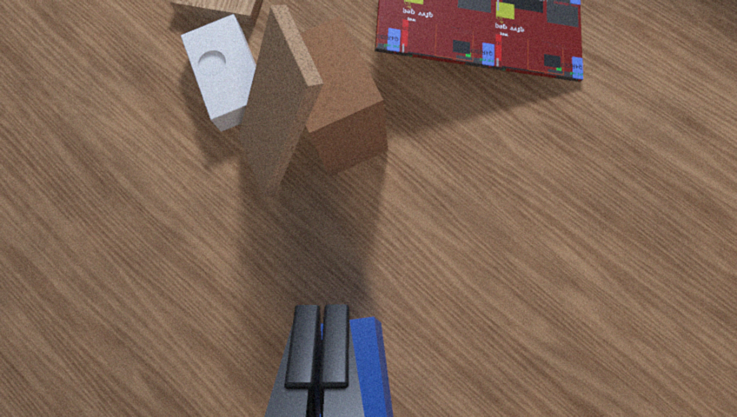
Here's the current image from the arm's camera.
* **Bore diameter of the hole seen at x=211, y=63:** 28 mm
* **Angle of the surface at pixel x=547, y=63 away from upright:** 77 degrees
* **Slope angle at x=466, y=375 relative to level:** 0 degrees
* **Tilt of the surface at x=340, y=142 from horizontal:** 90 degrees
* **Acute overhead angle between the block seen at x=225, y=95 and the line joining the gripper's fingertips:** 68 degrees
